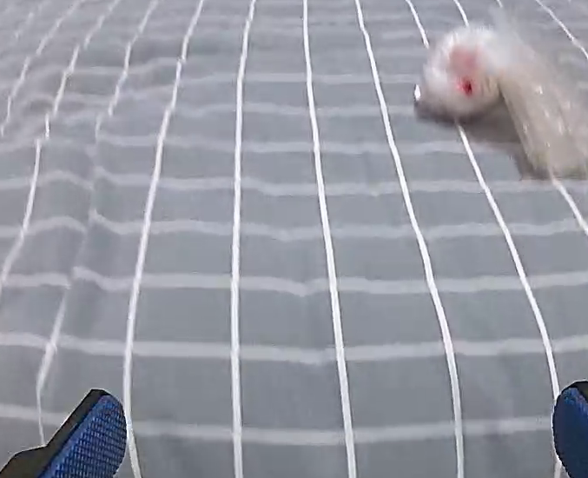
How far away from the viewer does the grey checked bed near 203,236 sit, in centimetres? approx. 28.0 cm
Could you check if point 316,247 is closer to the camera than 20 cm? no
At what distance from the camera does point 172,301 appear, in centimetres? approx. 25.3 cm
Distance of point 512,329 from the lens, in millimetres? approx. 237 mm
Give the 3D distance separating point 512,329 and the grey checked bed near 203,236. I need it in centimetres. approx. 16.3 cm
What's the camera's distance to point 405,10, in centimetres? approx. 46.1 cm
